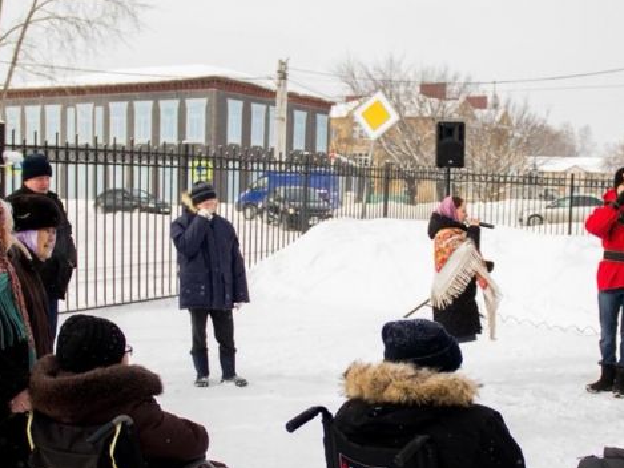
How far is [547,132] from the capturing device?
43.5 meters

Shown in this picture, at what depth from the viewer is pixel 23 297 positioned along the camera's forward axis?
3174 millimetres

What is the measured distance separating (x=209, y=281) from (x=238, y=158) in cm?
465

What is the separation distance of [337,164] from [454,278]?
21.0 feet

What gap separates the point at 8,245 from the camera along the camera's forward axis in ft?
9.98

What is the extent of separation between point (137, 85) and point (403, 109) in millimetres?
15173

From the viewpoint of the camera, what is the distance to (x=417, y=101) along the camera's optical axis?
1521 inches

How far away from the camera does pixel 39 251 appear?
3.70 metres

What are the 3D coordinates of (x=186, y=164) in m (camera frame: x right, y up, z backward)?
(-1.69, 0.95, -10.23)

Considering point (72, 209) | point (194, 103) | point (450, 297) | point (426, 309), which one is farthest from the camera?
point (194, 103)

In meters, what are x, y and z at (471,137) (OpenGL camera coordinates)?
(7.57, 4.57, -35.69)

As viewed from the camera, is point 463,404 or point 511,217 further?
point 511,217

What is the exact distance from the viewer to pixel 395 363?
7.89 feet

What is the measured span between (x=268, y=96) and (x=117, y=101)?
869 centimetres

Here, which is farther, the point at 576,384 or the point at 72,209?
the point at 72,209

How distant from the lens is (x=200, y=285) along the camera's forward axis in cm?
626

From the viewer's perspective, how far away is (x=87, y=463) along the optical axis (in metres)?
2.54

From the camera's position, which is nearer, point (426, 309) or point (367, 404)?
point (367, 404)

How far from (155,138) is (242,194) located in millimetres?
31304

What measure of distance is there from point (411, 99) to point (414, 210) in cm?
2426

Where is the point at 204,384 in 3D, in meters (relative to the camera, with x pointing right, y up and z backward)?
(-0.91, -1.27, -6.32)

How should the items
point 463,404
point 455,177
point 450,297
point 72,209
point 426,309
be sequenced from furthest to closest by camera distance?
1. point 72,209
2. point 455,177
3. point 426,309
4. point 450,297
5. point 463,404

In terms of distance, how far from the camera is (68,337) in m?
2.67
